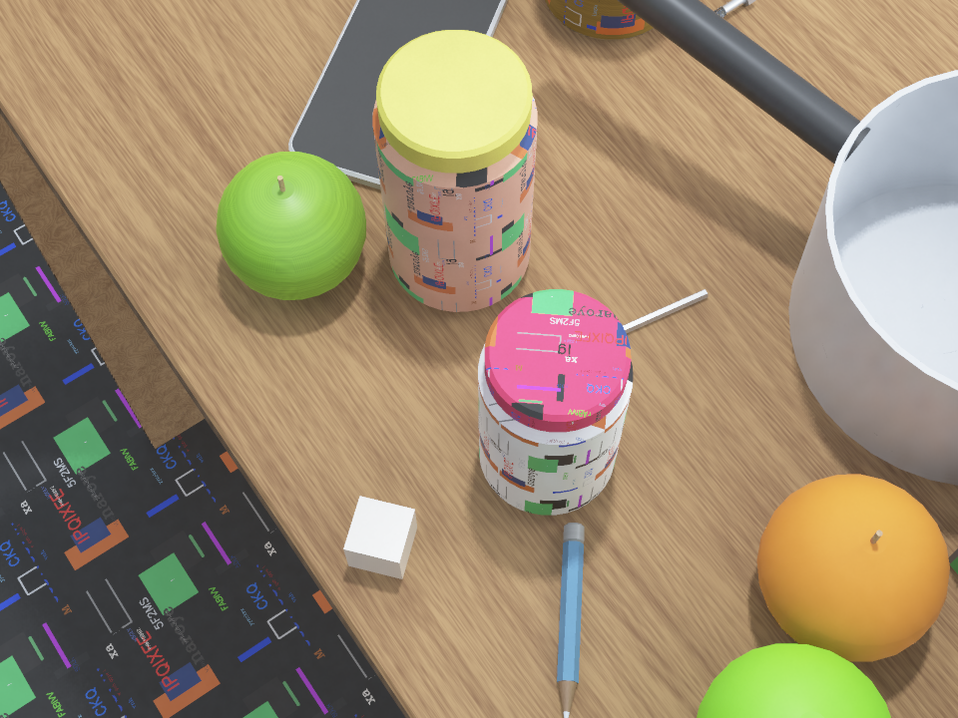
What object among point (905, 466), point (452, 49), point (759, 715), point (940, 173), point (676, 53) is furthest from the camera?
point (676, 53)

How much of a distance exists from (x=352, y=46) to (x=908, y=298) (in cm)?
31.5

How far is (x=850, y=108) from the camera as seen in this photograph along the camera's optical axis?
29.41 inches

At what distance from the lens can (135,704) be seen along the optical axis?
4.852 feet

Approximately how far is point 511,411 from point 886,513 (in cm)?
16.0

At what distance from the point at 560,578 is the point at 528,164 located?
0.611 feet

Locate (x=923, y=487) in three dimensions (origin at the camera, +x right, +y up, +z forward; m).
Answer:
(0.206, -0.059, 0.657)

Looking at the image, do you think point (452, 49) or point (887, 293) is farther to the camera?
point (887, 293)

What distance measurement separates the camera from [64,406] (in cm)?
162.3

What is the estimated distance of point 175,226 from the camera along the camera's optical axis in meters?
0.72

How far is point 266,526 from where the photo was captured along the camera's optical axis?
156.1cm

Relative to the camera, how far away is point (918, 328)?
2.256 feet

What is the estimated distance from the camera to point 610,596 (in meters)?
0.64

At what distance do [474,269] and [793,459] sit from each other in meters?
0.17

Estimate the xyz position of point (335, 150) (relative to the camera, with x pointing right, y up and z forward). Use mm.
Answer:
(-73, 107, 727)

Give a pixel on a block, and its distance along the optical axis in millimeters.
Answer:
[380, 538], 622 millimeters

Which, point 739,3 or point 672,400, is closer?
point 672,400

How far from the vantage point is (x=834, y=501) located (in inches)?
22.98
